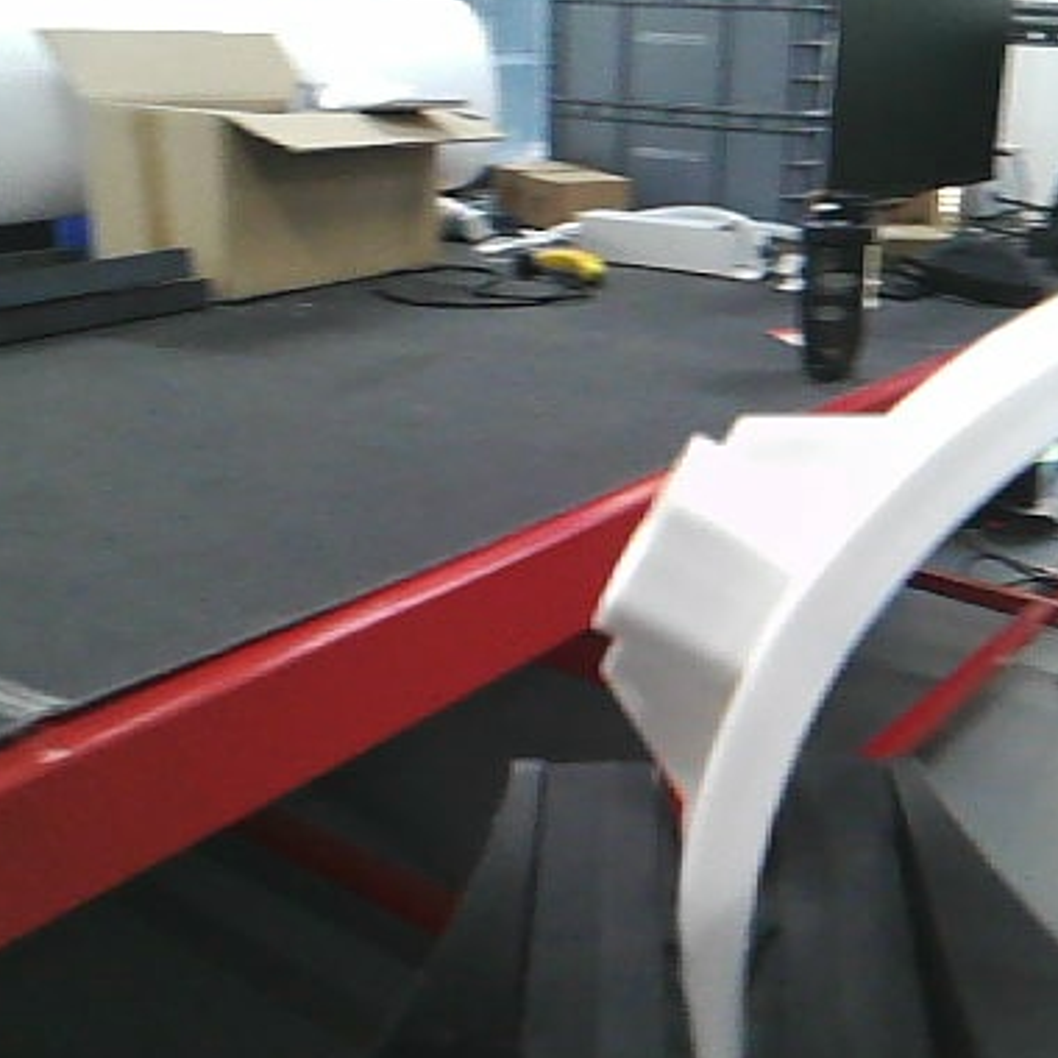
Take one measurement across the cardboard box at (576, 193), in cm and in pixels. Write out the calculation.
Real span ≈ 29.2 cm
Opposite edges: (496, 193), (630, 193)
Apparent span = 630 - 496 = 134 px
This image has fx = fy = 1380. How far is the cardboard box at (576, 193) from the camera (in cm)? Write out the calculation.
Depth = focal length * real span / apparent span = 1380 * 29.2 / 134 = 300.7 cm
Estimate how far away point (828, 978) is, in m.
0.091
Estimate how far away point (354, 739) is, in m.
0.867
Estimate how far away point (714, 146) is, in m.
2.996
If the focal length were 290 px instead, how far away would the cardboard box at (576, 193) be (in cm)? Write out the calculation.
Depth = focal length * real span / apparent span = 290 * 29.2 / 134 = 63.2 cm
